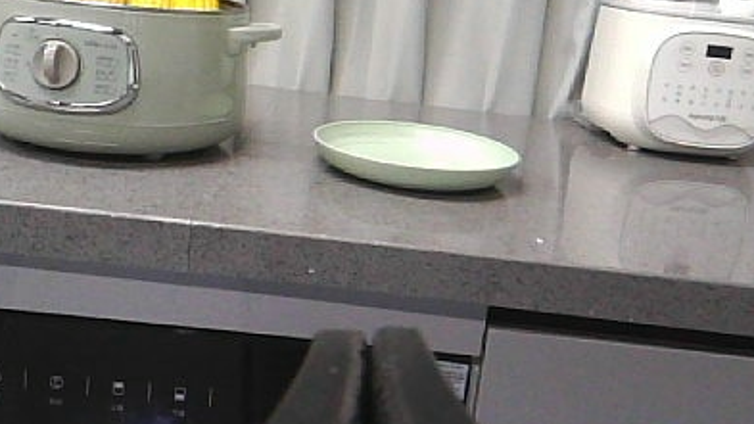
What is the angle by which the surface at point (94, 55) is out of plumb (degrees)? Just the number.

8

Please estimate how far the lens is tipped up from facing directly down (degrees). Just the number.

73

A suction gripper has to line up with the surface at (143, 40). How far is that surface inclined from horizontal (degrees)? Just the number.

80

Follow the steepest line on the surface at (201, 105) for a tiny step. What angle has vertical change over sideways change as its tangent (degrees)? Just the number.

89

